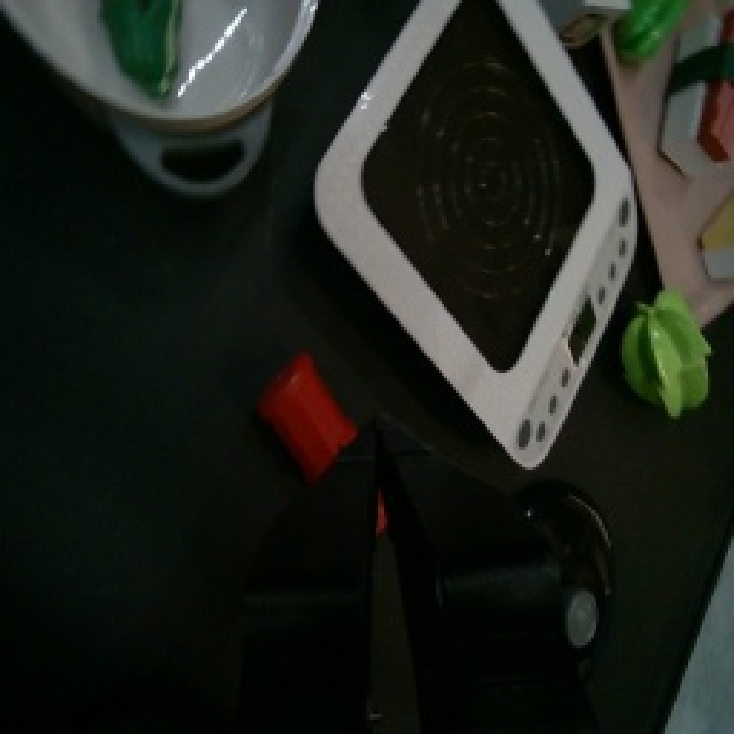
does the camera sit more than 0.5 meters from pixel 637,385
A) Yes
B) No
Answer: B)
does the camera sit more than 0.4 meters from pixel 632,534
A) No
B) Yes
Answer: A)
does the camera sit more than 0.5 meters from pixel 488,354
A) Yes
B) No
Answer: B)
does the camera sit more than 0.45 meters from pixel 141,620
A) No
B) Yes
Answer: A)
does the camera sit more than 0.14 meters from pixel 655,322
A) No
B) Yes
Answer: B)
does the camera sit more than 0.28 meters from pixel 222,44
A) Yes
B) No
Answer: B)
